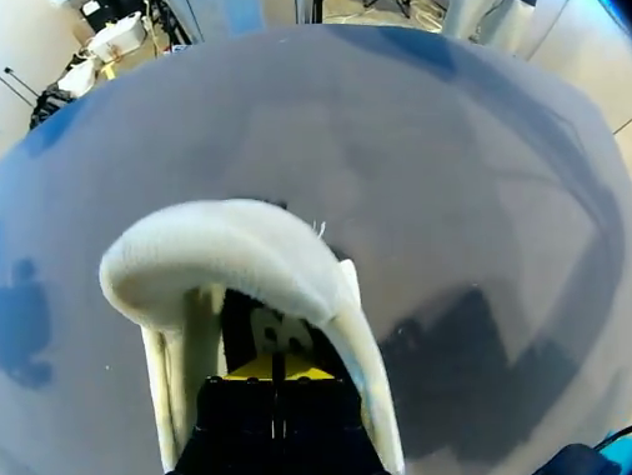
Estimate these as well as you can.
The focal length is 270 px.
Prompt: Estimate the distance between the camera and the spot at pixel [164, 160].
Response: Approx. 6.8 inches

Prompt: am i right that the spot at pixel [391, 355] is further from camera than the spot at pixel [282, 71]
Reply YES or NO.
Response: NO

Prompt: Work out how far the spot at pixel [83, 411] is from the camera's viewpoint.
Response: Approx. 4.6 inches

